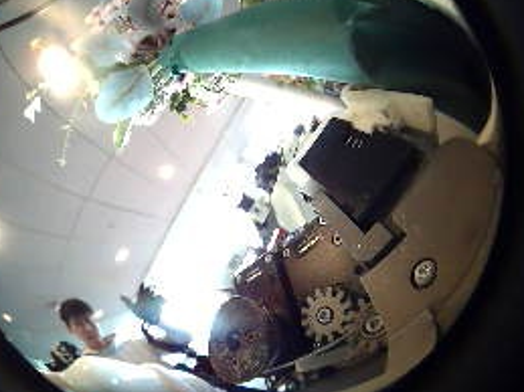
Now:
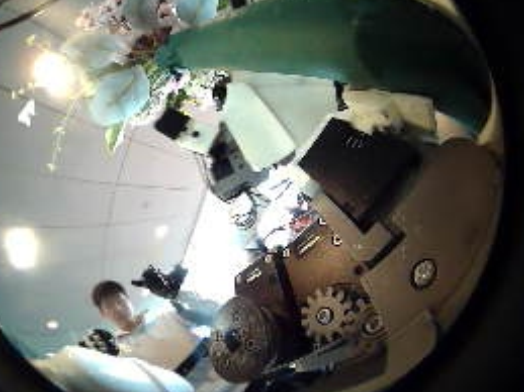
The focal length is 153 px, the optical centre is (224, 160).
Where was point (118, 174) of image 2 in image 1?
[91, 190]
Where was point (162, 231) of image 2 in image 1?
[123, 255]
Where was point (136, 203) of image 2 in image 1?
[102, 221]
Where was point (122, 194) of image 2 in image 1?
[90, 210]
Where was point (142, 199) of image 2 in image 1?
[109, 218]
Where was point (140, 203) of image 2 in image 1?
[106, 222]
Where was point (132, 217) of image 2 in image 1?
[96, 235]
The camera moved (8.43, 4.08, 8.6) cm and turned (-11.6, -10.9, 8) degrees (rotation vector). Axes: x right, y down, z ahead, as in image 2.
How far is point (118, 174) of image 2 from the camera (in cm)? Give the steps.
Match in image 1: (91, 190)
Lens distortion: too large to triangulate
Depth ~ 173.4 cm
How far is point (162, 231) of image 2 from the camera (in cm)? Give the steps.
Match in image 1: (123, 255)
Lens distortion: too large to triangulate
Depth ~ 275.0 cm
